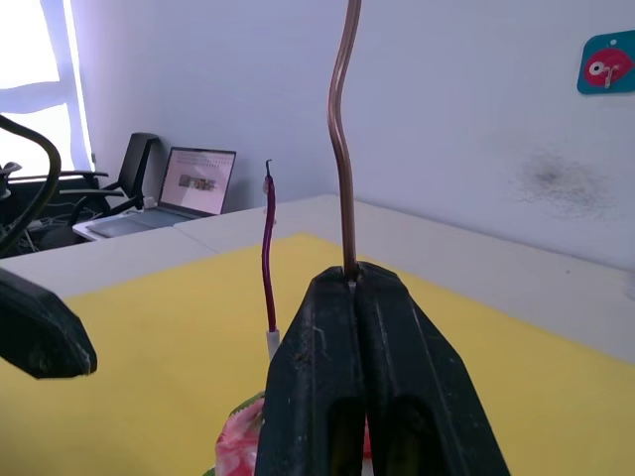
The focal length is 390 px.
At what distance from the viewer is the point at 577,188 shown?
0.581 m

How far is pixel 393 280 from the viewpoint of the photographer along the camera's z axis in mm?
84

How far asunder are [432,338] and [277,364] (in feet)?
0.089

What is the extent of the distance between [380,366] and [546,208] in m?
0.666

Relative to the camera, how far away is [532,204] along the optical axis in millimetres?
635

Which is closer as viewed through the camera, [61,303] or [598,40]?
[61,303]

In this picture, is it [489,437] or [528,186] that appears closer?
[489,437]

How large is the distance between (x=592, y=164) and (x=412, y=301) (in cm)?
63.3

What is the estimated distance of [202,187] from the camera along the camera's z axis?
116.8cm

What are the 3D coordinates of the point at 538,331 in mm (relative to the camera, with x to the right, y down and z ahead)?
(217, 89, 378)

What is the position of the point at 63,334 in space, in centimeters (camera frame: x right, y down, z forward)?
(-9.4, 3.5, 14.3)

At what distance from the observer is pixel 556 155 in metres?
0.595

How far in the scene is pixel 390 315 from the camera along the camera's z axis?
7.1cm

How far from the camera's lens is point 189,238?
0.608 metres

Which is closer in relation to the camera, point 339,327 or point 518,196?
point 339,327

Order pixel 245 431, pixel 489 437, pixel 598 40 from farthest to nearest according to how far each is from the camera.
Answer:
pixel 598 40
pixel 245 431
pixel 489 437

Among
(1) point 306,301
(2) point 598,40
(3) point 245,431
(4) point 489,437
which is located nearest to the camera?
(4) point 489,437

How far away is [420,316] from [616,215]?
24.95 inches

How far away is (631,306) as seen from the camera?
0.431 meters

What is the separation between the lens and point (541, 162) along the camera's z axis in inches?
24.10

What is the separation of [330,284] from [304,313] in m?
0.011

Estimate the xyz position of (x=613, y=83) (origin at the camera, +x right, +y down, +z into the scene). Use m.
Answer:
(0.404, -0.215, 0.520)
